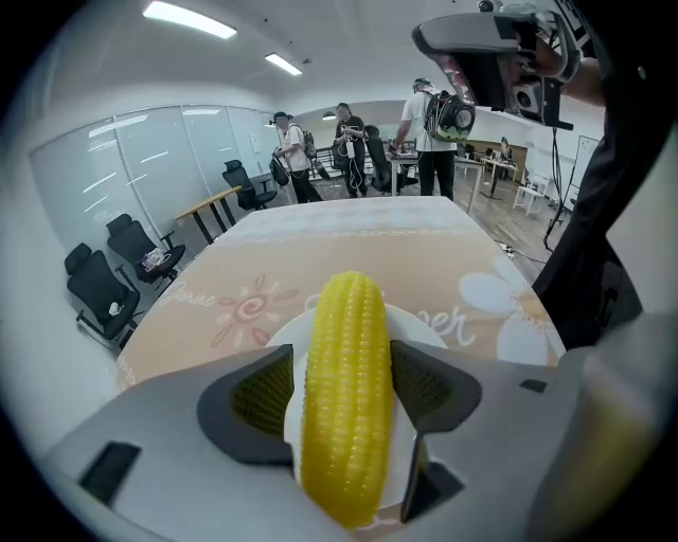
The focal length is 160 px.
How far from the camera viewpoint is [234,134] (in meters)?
2.225

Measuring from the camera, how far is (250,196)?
2090 millimetres

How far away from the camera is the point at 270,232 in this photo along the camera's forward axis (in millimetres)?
332

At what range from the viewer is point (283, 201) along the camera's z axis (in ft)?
10.515

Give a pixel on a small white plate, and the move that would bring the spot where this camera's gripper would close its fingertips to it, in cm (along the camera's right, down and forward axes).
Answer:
(421, 325), offset (5.9, -0.6, 1.1)

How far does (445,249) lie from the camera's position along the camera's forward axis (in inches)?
8.15

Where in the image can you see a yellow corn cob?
[344,393]

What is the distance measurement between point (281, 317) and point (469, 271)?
23.3cm

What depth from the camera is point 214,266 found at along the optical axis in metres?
0.265

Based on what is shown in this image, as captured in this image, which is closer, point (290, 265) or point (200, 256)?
point (290, 265)

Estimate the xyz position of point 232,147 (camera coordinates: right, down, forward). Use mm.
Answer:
(-2088, -2342, 2266)

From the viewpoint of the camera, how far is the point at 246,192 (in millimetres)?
2014

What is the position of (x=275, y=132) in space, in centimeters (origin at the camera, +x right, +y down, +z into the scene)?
(-181.7, -381.5, 346.2)

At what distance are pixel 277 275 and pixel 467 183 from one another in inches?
197.22

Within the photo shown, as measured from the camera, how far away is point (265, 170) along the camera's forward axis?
3.329 metres

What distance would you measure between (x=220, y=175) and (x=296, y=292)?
3.324 metres

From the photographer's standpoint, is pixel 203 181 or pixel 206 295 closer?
pixel 206 295

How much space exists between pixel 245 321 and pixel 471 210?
303.6 centimetres
